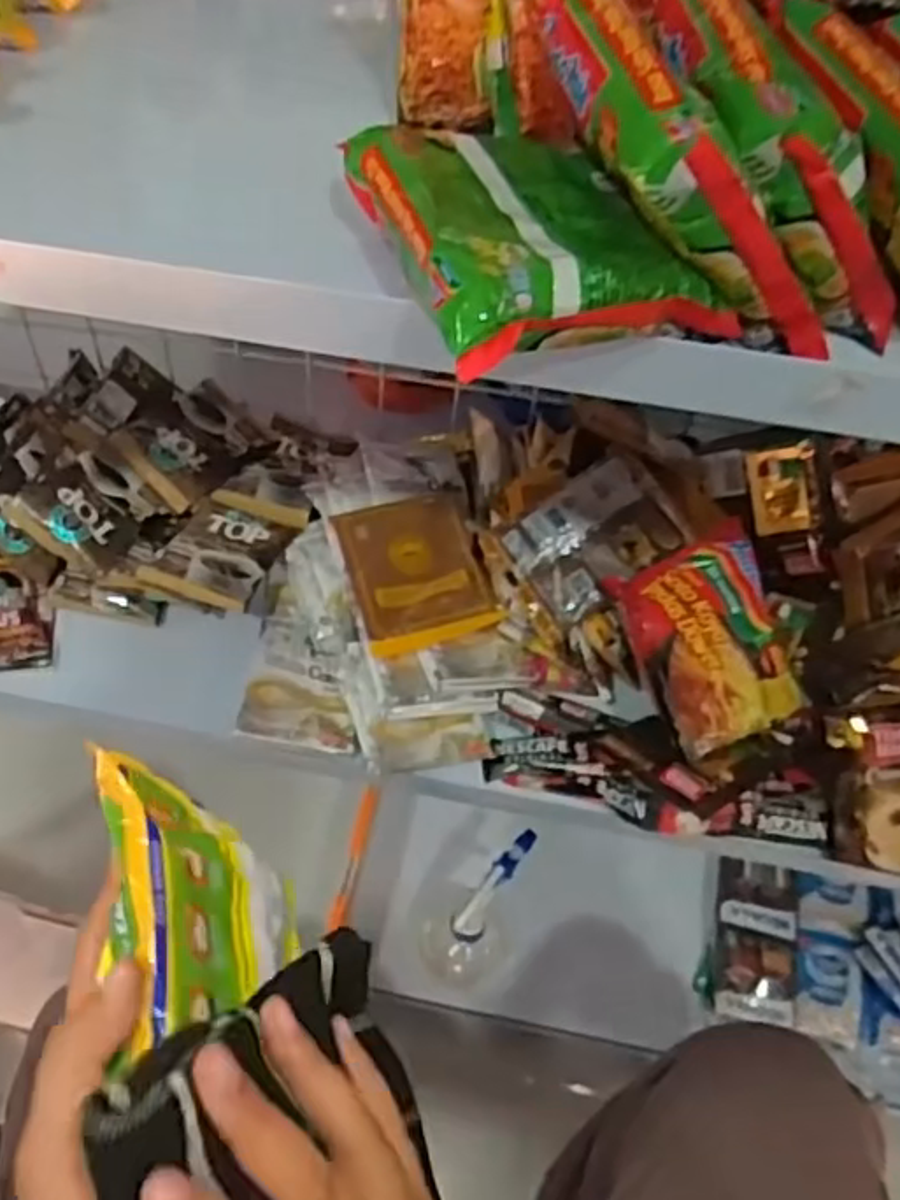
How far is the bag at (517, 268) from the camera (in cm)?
34.7
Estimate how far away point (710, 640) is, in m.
0.63
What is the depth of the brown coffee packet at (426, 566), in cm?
68.8
